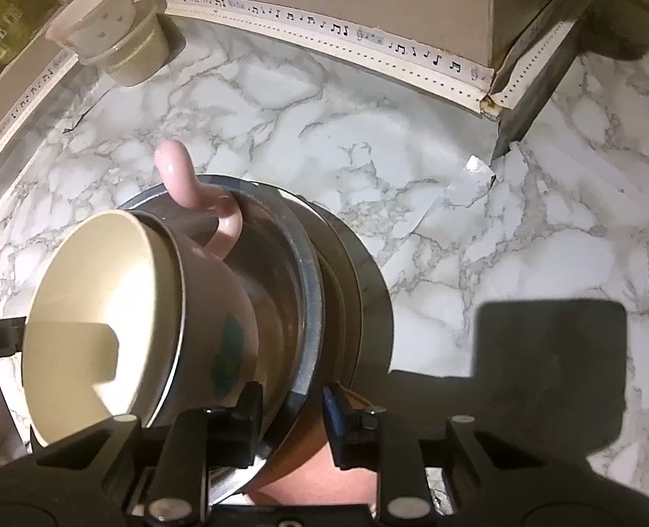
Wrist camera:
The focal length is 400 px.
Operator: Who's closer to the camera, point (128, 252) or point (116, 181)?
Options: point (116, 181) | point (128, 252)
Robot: point (128, 252)
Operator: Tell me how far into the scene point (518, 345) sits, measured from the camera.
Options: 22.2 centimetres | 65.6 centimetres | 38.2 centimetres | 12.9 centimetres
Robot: 22.2 centimetres
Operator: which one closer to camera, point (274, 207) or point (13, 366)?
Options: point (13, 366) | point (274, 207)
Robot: point (274, 207)
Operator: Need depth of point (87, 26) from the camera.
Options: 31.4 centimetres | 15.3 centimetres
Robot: 31.4 centimetres
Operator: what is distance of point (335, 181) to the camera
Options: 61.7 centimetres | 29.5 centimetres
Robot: 29.5 centimetres
